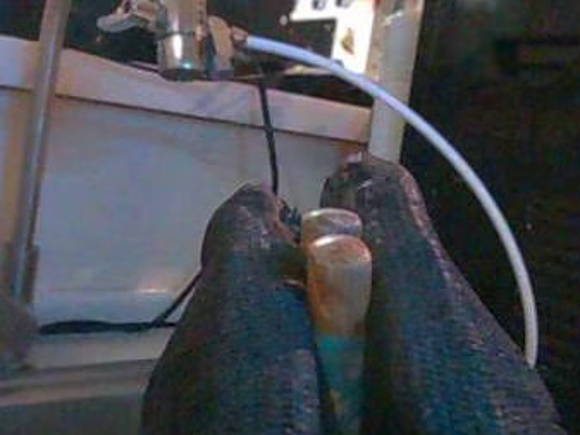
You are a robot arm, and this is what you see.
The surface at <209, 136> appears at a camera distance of six hundred twelve millimetres.
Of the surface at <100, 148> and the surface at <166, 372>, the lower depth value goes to the surface at <166, 372>.
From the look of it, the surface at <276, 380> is sixty-three millimetres from the camera.
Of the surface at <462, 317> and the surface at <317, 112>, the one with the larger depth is the surface at <317, 112>.
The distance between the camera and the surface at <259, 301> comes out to seventy millimetres.
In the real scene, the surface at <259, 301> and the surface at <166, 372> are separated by eleven millimetres, point to point.
